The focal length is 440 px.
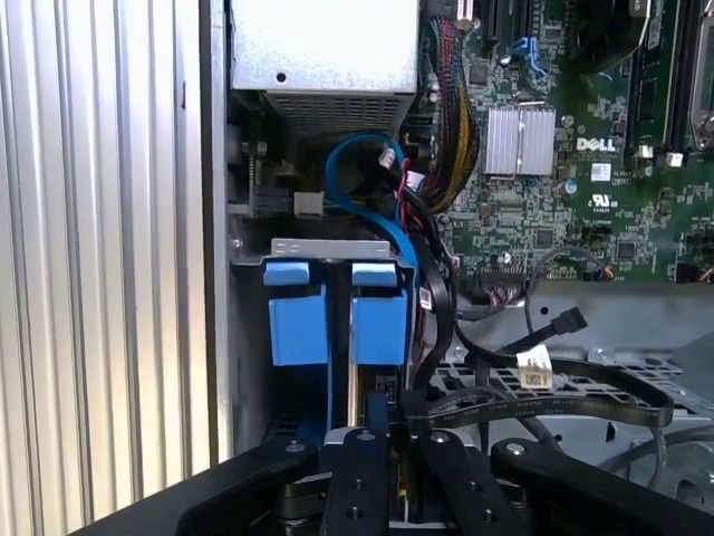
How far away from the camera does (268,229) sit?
0.201 m

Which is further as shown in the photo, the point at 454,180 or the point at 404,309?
the point at 454,180

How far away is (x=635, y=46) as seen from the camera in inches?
8.68

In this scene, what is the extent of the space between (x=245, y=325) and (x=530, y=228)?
0.672ft

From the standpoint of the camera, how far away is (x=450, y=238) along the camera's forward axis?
0.979 feet

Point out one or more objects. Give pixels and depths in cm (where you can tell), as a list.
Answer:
- disk [379,317]: 16.7 cm
- black wire [653,393]
- finned silver heatsink [518,140]: 28.4 cm
- green motherboard [580,179]: 29.4 cm
- white tag [534,373]
- perforated metal panel [571,382]

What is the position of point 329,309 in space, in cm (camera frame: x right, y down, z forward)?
(-1.1, 1.5, 17.4)

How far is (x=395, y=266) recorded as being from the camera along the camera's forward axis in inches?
6.57

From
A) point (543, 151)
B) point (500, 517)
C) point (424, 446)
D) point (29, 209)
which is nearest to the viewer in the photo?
point (500, 517)

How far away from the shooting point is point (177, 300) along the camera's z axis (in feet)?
1.053

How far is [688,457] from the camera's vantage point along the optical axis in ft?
0.633

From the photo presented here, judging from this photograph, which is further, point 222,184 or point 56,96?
point 56,96

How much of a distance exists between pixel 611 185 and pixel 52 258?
0.396 meters

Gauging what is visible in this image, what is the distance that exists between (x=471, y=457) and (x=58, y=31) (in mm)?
367

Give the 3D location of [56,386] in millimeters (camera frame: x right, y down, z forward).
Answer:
(-227, 86, 328)

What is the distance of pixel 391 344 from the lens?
16.8 cm

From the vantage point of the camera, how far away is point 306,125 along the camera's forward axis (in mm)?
196

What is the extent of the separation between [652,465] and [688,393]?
0.244 ft
